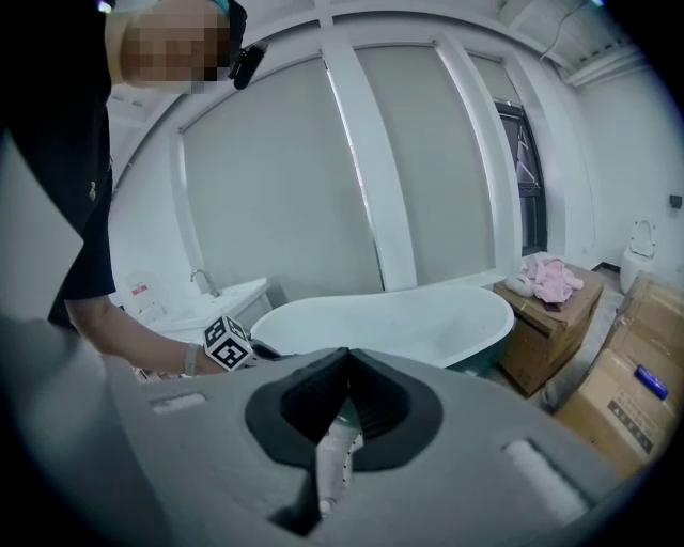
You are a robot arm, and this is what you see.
the depth at the bathtub at (406,321)? Give it in metres. -> roughly 1.048 meters
Is the spot at pixel (283,307) at less than 2 meters from the camera? Return a boolean. -> true
Is distance camera to the spot at pixel (236,223) smaller than 0.86 meters? Return a boolean. -> false
